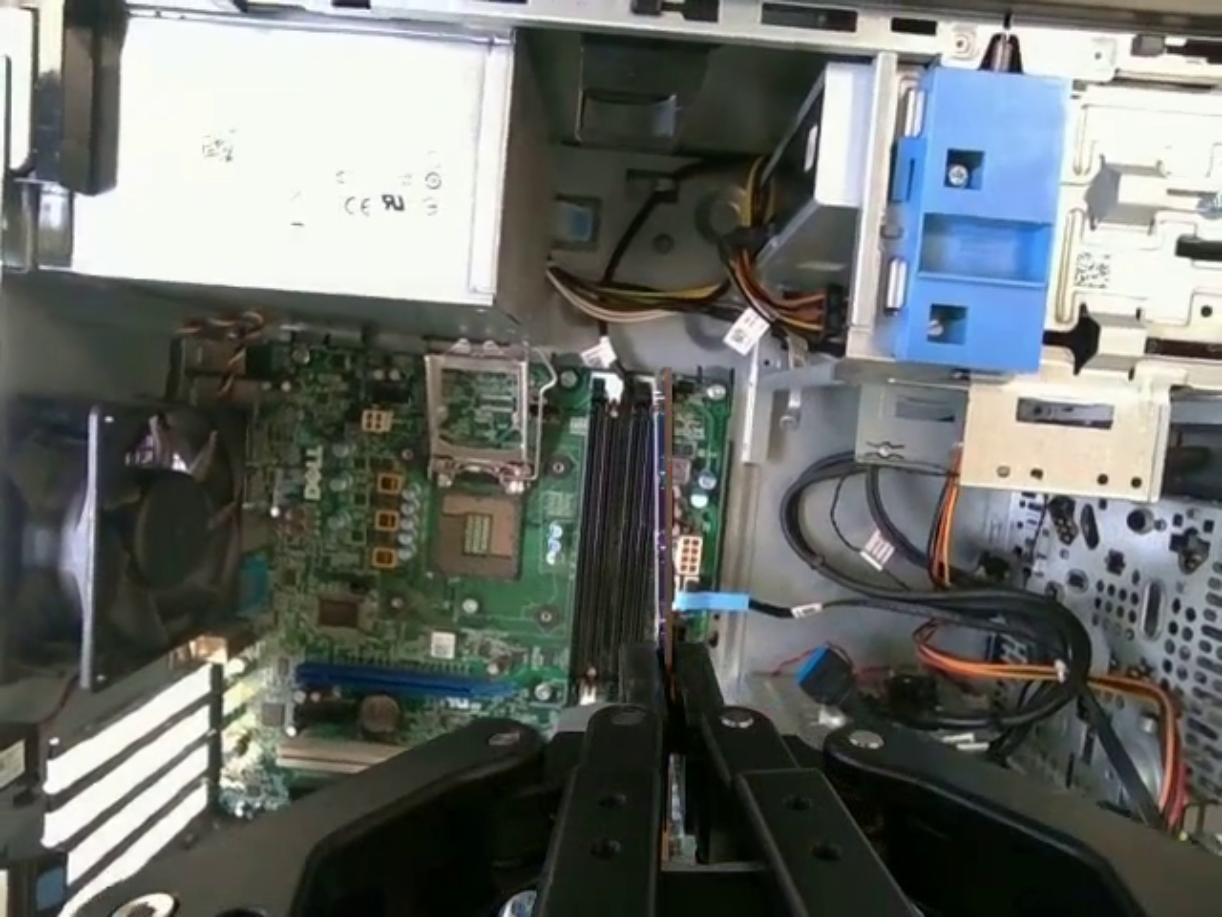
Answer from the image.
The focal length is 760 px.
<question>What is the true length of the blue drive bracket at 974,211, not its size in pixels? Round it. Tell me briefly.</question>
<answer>Looks like 8 cm.</answer>
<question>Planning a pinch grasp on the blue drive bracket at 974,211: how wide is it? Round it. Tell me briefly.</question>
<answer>5 cm wide.</answer>
